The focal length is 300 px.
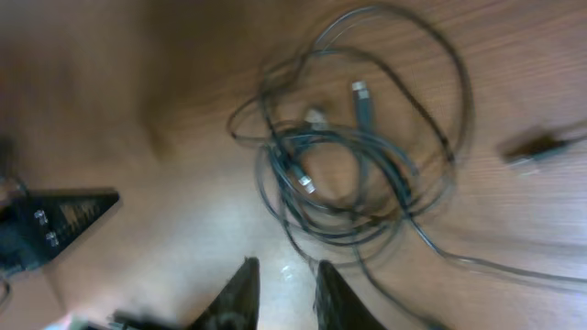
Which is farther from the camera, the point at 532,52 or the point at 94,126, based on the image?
the point at 94,126

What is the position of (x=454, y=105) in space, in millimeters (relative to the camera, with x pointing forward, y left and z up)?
(201, -111, 40)

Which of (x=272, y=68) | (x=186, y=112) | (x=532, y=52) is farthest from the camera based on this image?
(x=186, y=112)

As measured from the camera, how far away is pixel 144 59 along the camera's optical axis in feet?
1.139

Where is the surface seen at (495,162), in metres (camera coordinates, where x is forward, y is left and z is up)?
(0.199, -0.138, 0.001)

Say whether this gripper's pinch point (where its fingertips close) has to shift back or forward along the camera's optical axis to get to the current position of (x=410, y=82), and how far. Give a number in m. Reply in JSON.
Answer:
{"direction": "forward", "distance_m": 0.116}

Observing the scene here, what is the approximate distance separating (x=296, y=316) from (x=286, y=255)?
0.274ft

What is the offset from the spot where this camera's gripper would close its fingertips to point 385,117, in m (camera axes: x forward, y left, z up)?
(0.132, -0.073, 0.070)

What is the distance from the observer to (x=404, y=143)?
0.741ft

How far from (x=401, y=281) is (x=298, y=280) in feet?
0.372

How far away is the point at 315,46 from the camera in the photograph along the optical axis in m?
0.238

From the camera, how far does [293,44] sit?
24.8 centimetres

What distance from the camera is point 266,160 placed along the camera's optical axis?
29.9 centimetres

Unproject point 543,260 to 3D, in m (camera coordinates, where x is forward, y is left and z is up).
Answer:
(0.202, -0.173, -0.066)

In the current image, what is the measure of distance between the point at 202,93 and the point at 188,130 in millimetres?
53

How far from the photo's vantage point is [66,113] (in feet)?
1.584

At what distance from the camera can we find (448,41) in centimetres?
19.2

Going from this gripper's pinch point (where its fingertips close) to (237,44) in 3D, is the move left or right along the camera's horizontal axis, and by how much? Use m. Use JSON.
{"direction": "left", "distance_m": 0.050}

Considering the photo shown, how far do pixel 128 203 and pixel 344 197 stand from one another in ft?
1.201

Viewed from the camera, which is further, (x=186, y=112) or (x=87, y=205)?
(x=186, y=112)

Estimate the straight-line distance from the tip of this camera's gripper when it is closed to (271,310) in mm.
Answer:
310

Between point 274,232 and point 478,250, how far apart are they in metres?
0.189

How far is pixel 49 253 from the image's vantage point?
25.5 centimetres

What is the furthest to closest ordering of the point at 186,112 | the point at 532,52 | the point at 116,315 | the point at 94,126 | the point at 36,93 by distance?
the point at 116,315 → the point at 36,93 → the point at 94,126 → the point at 186,112 → the point at 532,52

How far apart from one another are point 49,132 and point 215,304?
63.9 cm

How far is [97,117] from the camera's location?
438mm
